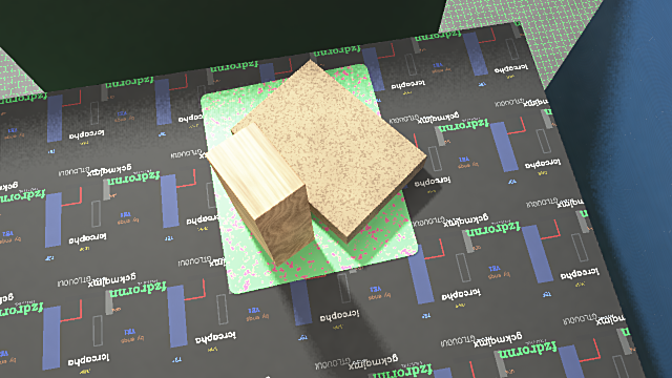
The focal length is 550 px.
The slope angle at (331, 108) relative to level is 0 degrees.
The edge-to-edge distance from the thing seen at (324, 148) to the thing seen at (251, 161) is 0.012 m.
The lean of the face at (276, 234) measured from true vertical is 0 degrees.
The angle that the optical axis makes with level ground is 69 degrees.
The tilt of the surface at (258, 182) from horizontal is 0 degrees.
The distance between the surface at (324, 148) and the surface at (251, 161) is 0.217 m.
